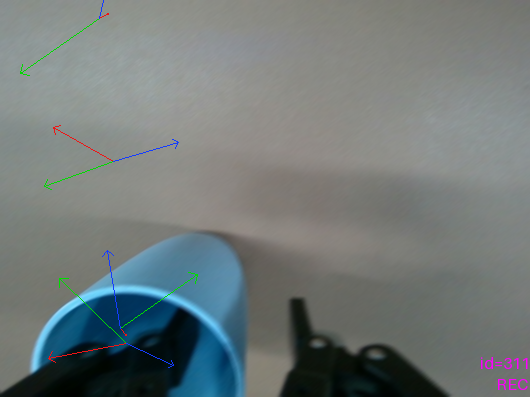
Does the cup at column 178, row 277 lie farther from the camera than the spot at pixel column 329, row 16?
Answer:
No
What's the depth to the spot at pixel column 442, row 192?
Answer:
8.1 inches
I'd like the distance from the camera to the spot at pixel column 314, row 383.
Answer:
3.5 inches
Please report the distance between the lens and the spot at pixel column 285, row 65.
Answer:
7.5 inches
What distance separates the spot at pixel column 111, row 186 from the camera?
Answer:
8.1 inches
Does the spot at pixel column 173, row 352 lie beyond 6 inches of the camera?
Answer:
No
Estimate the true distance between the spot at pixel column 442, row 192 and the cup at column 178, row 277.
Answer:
6.8 inches
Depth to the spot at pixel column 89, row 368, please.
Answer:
4.0 inches
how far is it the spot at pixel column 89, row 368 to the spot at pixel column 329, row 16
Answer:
8.0 inches
